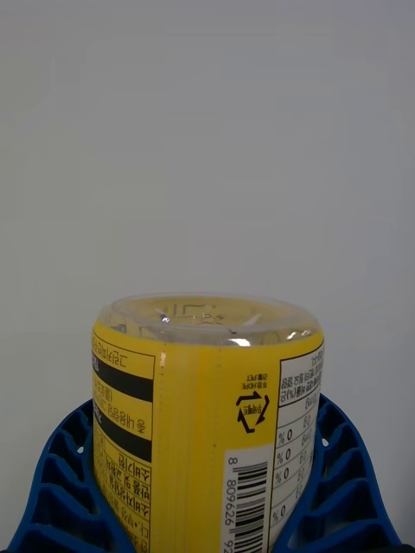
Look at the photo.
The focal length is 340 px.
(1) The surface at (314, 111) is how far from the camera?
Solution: I'd estimate 266 millimeters.
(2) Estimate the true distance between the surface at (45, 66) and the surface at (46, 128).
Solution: Somewhere around 41 millimeters.
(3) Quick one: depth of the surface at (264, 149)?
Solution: It's 255 millimeters away.
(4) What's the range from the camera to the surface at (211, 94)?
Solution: That's 247 millimeters.
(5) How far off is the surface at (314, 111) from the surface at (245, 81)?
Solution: They're about 59 millimeters apart.
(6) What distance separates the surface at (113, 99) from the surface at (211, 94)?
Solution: Straight line: 70 millimeters.
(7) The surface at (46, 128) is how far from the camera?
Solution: About 212 millimeters from the camera.
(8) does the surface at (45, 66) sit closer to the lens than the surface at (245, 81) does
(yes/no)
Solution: yes
